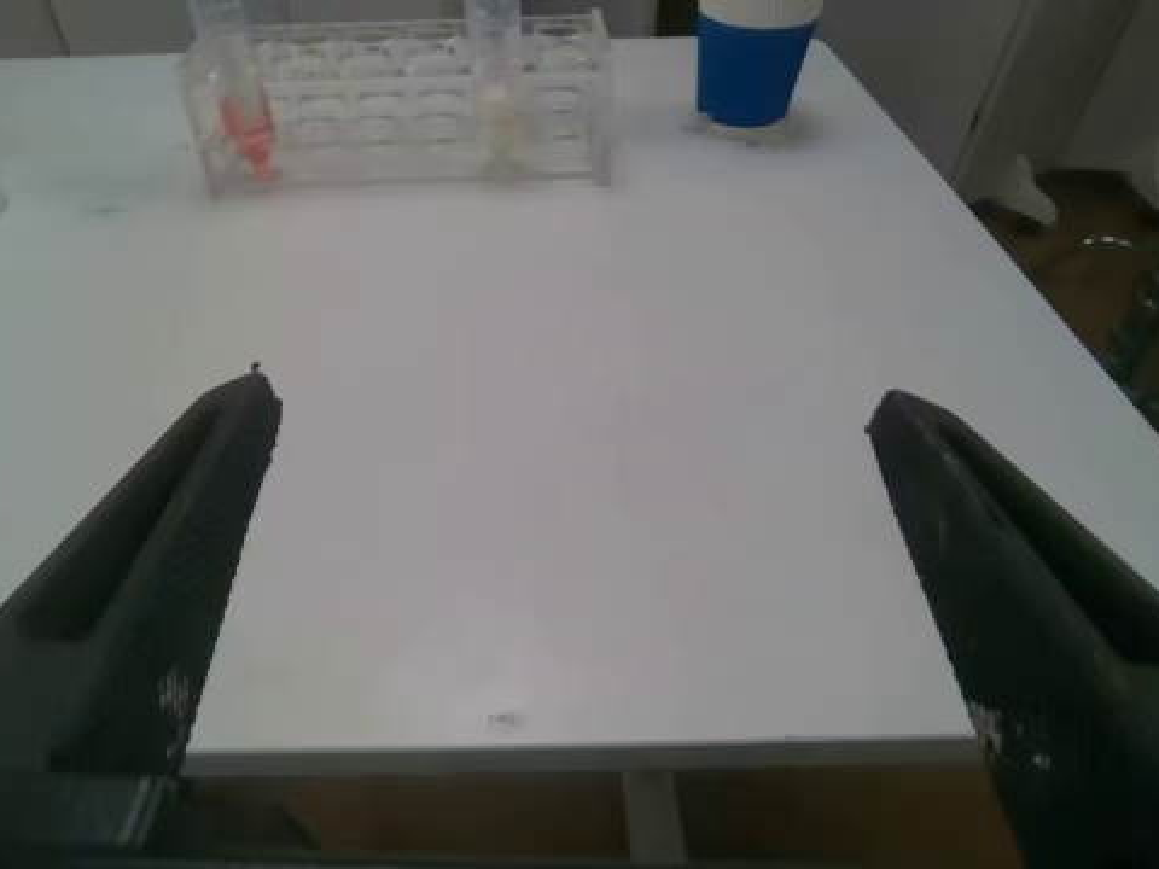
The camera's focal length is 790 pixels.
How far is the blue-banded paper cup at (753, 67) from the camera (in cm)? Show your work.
True span ≈ 6.0 cm
Edges: (699, 67), (800, 67)
Span in the image = 800 - 699 = 101 px
Distance from the camera = focal length * true span / span in the image = 790 * 6.0 / 101 = 46.9 cm
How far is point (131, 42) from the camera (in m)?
1.310
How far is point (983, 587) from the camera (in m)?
0.093
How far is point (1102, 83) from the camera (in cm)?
165.3
